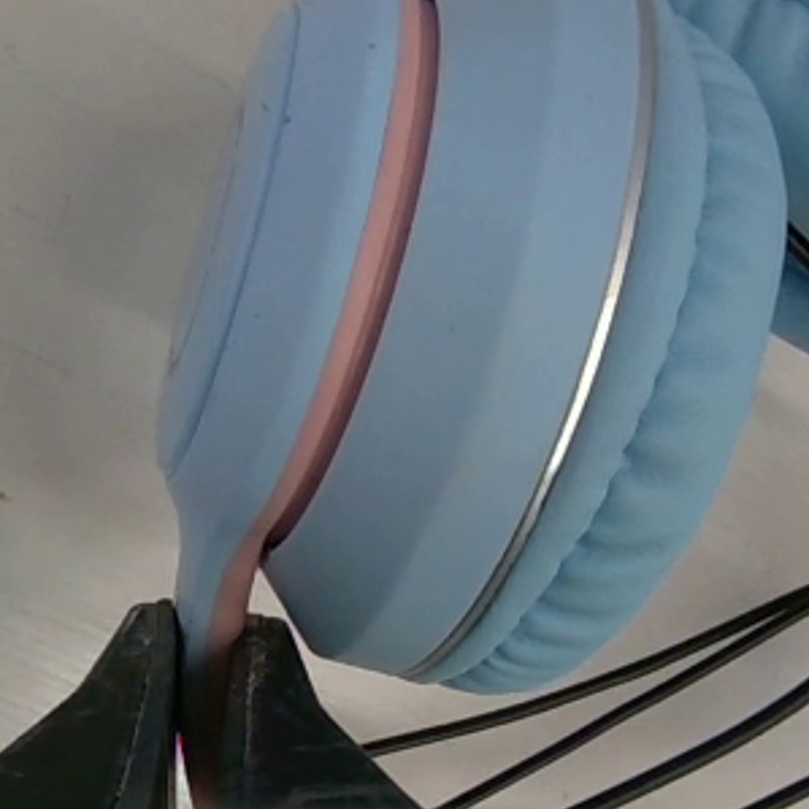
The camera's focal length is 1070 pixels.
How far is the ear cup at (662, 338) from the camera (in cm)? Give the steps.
Real size ≈ 6.6 cm
Opposite edges: (547, 679), (748, 85)
Apparent size = √((748 − 547)² + (679 − 85)²) = 627 px
Depth = focal length × real size ÷ apparent size = 1070 × 6.6 ÷ 627 = 11.3 cm
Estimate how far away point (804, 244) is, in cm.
13.1
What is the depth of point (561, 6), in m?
0.10
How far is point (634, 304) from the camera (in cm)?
9.7
